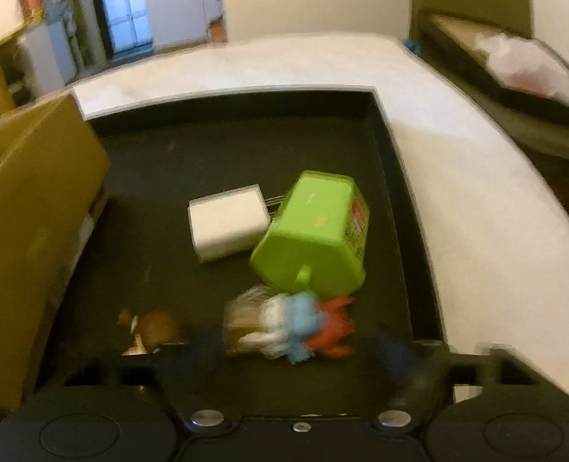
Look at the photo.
1. Estimate the distance that separates the spot at [235, 254] and the spot at [404, 80]. (Unit: millimetres)
345
2. For the spot at [454, 224] and the spot at [313, 63], whose distance to the camera is larger?
spot at [313, 63]
3. Depth estimate for the spot at [59, 224], please. (Unit: millimetres)
155
4. Tell me the distance between the camera and the spot at [140, 84]. (Unit: millimetres)
466
5. Depth estimate for the spot at [235, 254], please. (Unit: millimetres)
188
6. Of the spot at [404, 80] and the spot at [174, 143], which sits deeper in the scene?
spot at [404, 80]
7. How far would I have to move to get from the spot at [174, 143] to the spot at [140, 84] in a straight line, in millimetres?
294
